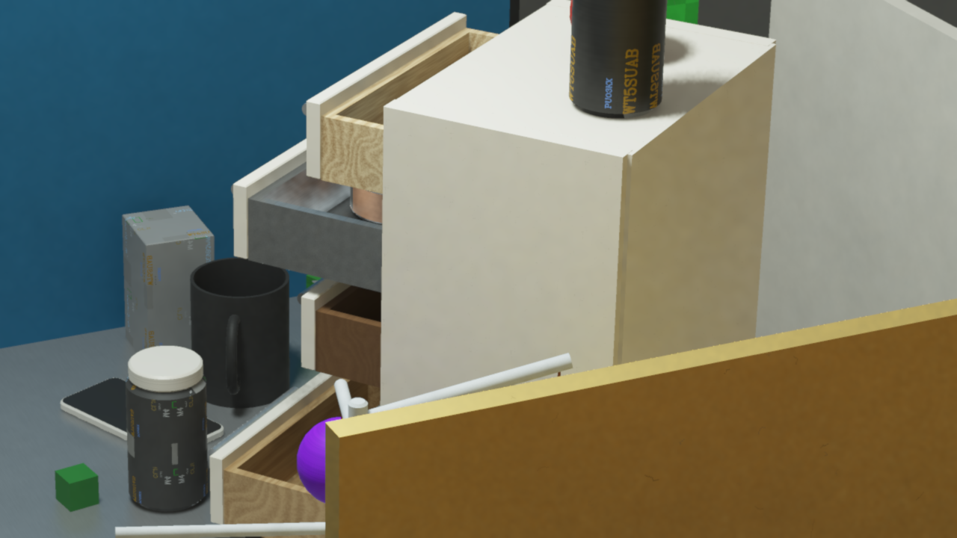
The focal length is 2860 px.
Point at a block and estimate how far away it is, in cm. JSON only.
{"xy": [77, 487], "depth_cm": 244.8}
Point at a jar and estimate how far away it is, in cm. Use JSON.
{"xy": [167, 428], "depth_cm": 241.8}
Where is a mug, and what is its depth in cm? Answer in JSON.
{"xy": [241, 330], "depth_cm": 260.6}
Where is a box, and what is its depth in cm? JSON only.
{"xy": [161, 274], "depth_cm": 267.2}
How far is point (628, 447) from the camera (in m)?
1.70
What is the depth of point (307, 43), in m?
2.76
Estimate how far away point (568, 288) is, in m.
2.12
